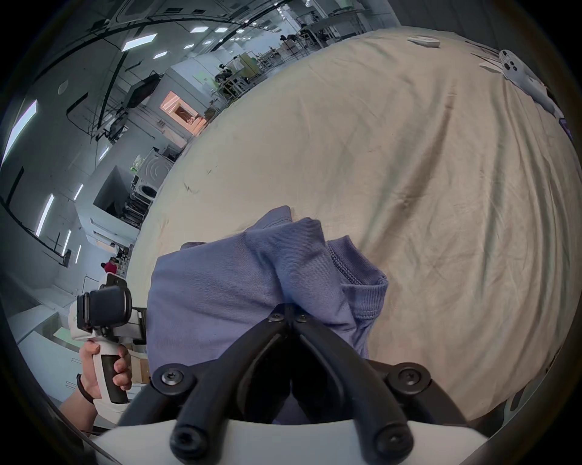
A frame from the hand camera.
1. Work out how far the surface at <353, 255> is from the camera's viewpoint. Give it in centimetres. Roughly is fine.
About 10 cm.
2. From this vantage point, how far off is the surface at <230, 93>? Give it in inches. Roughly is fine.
About 175 in.
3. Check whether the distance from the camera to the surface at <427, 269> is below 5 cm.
No.
